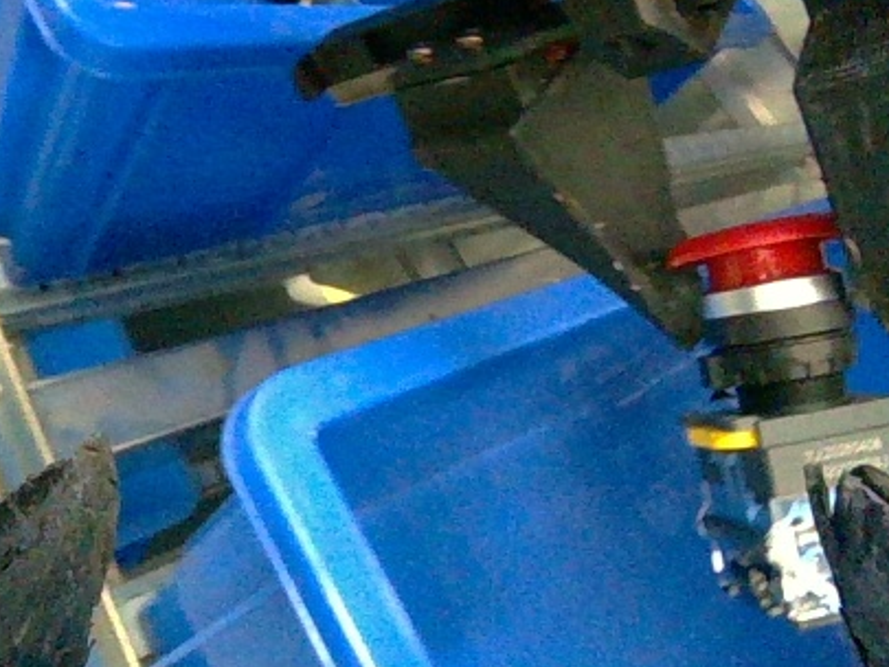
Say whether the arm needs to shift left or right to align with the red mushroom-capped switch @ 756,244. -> right
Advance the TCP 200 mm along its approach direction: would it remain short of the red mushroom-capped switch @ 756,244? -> no
